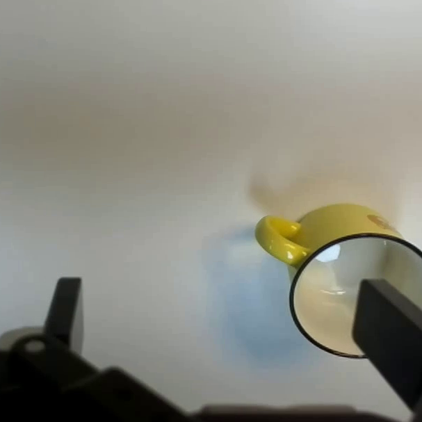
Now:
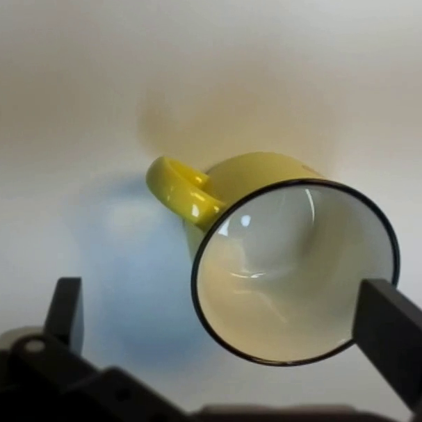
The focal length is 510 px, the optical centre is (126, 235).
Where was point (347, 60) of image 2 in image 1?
[401, 139]
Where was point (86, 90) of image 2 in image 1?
[211, 172]
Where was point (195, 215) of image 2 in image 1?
[289, 257]
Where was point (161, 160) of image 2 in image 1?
[264, 221]
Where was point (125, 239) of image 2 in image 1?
[242, 269]
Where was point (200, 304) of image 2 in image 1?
[296, 316]
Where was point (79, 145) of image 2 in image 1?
[207, 208]
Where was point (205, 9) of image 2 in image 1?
[292, 115]
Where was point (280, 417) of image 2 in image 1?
on the gripper
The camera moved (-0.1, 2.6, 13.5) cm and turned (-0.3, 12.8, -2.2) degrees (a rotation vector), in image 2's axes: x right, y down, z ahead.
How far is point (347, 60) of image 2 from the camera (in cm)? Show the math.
Match in image 1: (401, 139)
Lens distortion: small
With the camera's turn undone = (401, 139) rotated by (0.3, -12.8, 2.2) degrees = (271, 152)
Parallax in y = 152 - 60 = 92 px
Pixels from centre = 152 - 235 = -83 px
Depth = (focal length * move down - pixels from centre * move ahead) / parallax = (510 * 2.6 - (-83) * 13.5) / 92 = (1326 - (-1120.5)) / 92 = 2446.5 / 92 = 26.6 cm
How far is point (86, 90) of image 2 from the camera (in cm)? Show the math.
Match in image 1: (211, 172)
Lens distortion: small
With the camera's turn undone = (211, 172) rotated by (0.3, -12.8, 2.2) degrees = (99, 171)
Parallax in y = 171 - 90 = 81 px
Pixels from centre = 171 - 235 = -64 px
Depth = (focal length * move down - pixels from centre * move ahead) / parallax = (510 * 2.6 - (-64) * 13.5) / 81 = (1326 - (-864)) / 81 = 2190 / 81 = 27.0 cm
